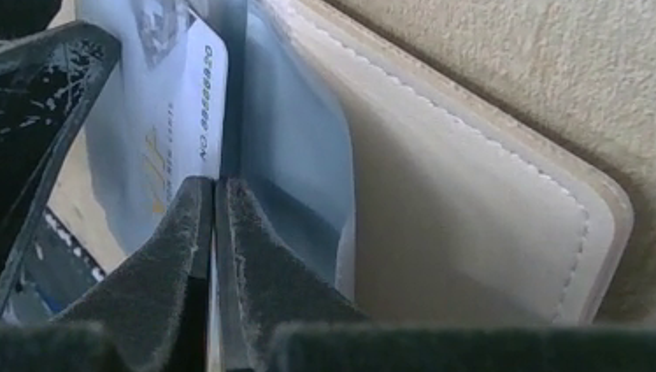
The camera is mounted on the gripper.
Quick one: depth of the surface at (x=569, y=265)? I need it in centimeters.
10 cm, roughly.
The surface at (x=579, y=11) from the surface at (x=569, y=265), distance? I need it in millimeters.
About 32 mm, straight-line.
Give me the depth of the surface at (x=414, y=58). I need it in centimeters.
11 cm or so.
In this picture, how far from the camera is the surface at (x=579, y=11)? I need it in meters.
Somewhere near 0.09 m.
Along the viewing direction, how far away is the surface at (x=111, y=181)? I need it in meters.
0.21 m from the camera.
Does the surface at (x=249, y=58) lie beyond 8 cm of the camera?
Yep
